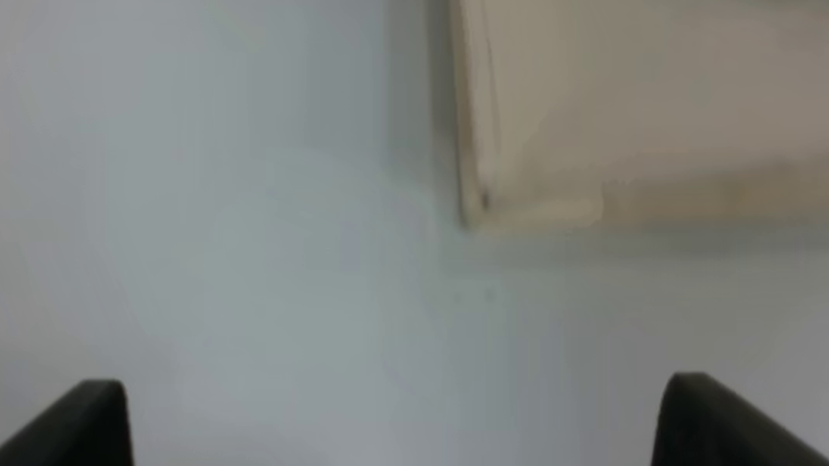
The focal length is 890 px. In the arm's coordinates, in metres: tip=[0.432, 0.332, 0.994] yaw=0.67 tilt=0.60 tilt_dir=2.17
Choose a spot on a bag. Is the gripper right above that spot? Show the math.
Bag: at (598, 56)
Spot straight below the gripper: (344, 410)
Gap right in the picture: about 0.100 m
Gap up in the picture: about 0.138 m
Picture right, in the arm's axes = (cos(yaw), sin(yaw)) = (cos(0.67), sin(0.67)) = (0.784, 0.621)
Picture up, in the arm's axes = (-sin(yaw), cos(yaw)) = (-0.621, 0.784)
Move = gap right * picture right + gap up * picture up = 0.100 * (0.784, 0.621) + 0.138 * (-0.621, 0.784) = (-0.007, 0.170) m
Goal = tip + move = (0.432, 0.332) + (-0.007, 0.170) = (0.425, 0.502) m
Length of the move = sqrt((-0.007)^2 + 0.170^2) = 0.170 m
Lined up (within 0.02 m)? 0.170 >= 0.02, so no
